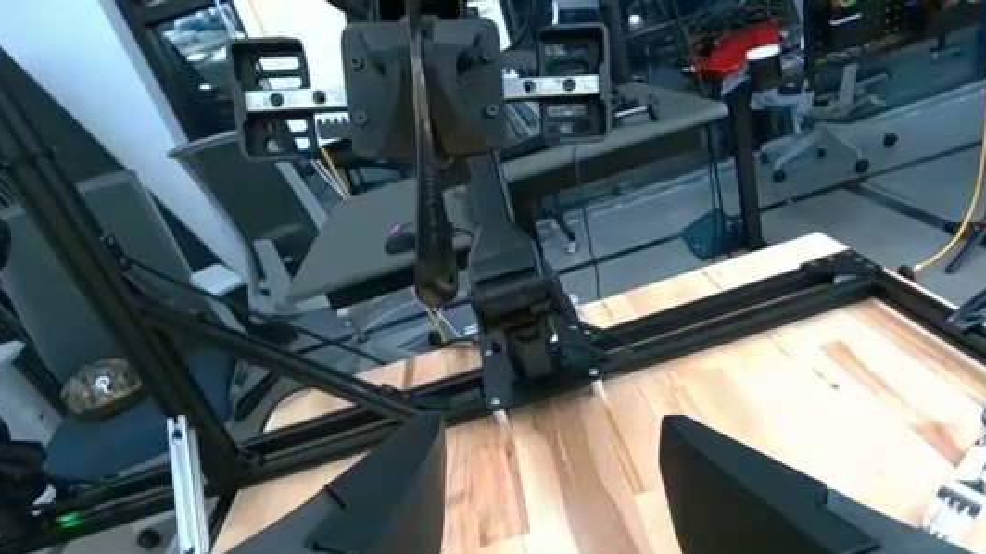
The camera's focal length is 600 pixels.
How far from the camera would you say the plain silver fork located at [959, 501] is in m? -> 0.392
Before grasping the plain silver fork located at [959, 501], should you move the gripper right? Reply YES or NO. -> YES.
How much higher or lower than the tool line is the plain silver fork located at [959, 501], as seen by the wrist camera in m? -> 0.186 down
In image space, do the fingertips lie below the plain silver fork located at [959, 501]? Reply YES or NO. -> NO.
